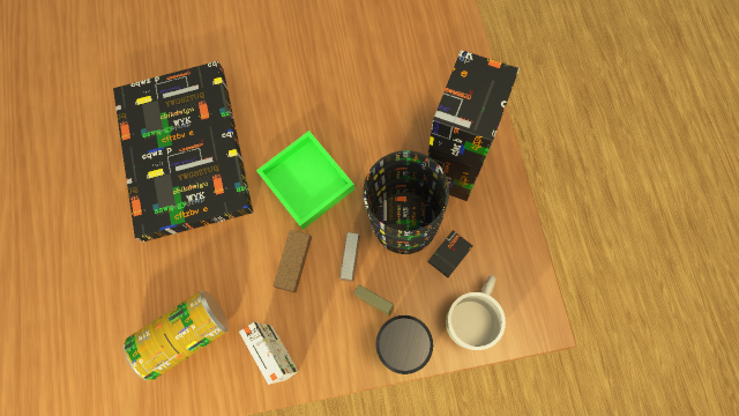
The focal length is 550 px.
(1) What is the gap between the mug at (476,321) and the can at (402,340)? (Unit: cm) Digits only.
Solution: 2.7
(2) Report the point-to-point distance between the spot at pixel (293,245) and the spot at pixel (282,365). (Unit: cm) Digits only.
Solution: 17.2
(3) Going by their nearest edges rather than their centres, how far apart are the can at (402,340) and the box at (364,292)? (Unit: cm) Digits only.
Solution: 1.0
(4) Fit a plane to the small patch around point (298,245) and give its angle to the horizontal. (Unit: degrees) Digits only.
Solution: 1
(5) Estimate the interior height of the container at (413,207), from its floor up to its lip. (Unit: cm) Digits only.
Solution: 15.3
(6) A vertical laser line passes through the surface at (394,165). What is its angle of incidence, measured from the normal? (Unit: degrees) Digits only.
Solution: 90
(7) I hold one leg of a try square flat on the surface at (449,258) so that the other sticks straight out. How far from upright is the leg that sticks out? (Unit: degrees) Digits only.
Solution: 0
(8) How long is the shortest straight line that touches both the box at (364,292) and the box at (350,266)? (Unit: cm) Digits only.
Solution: 1.7
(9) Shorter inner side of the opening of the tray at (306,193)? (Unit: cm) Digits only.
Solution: 8.4
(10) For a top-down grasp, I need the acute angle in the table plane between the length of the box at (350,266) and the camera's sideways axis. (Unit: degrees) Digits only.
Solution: 82
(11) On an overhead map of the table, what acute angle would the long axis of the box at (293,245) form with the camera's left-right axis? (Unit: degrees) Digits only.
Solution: 76
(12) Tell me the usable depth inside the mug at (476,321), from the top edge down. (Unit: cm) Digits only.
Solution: 6.1
